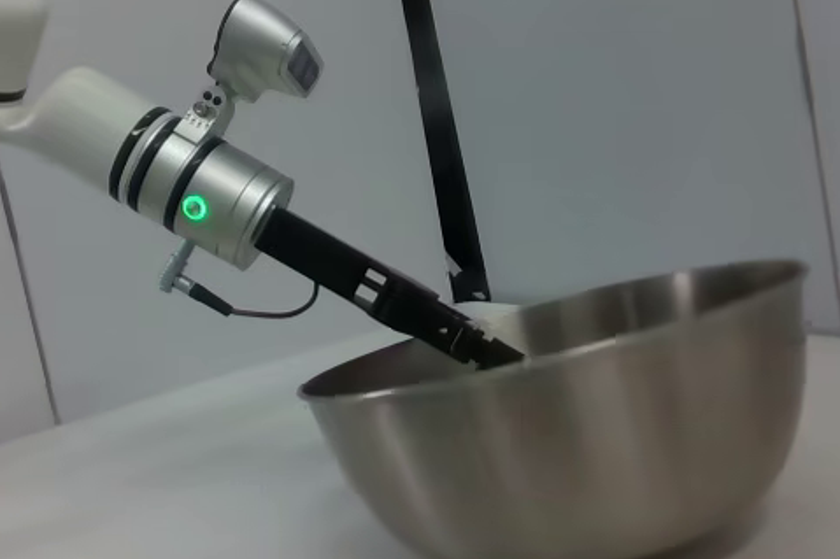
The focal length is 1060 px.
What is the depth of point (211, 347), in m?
0.98
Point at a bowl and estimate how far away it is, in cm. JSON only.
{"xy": [644, 423], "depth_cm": 36.9}
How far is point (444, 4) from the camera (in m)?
1.02
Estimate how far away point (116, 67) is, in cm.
93.9
